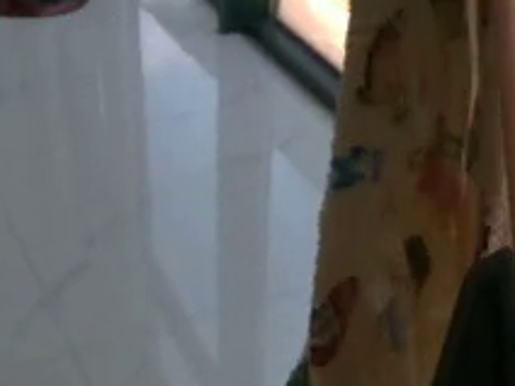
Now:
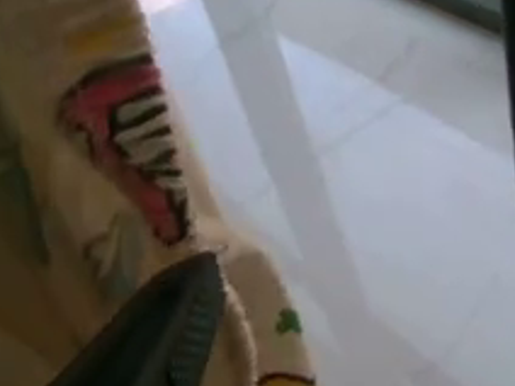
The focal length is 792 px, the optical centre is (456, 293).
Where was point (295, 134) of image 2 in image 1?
[275, 270]
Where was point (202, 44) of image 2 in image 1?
[216, 158]
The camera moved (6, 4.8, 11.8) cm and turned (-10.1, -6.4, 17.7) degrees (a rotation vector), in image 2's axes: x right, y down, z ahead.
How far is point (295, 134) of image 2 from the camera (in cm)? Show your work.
In image 1: (275, 270)
Lens distortion: small
Without the rotation = (275, 270) rotated by (10.1, 6.4, -17.7) degrees = (343, 175)
Shift in x = 343 - 295 = 48 px
Pixels from centre = 343 - 456 = -113 px
Depth = (focal length * move right - pixels from centre * move ahead) / shift = (792 * 6 - (-113) * 11.8) / 48 = (4752 - (-1333.4)) / 48 = 6085.4 / 48 = 126.8 cm
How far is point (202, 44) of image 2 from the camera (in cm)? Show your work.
In image 1: (216, 158)
Lens distortion: small
Without the rotation = (216, 158) rotated by (10.1, 6.4, -17.7) degrees = (250, 85)
Shift in x = 250 - 202 = 48 px
Pixels from centre = 250 - 456 = -206 px
Depth = (focal length * move right - pixels from centre * move ahead) / shift = (792 * 6 - (-206) * 11.8) / 48 = (4752 - (-2430.8)) / 48 = 7182.8 / 48 = 149.6 cm
